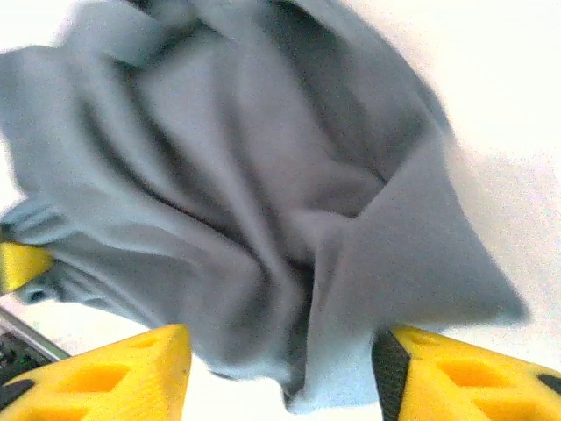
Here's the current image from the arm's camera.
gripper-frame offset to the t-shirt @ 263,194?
0.008 m left, 0.013 m up, 0.071 m forward
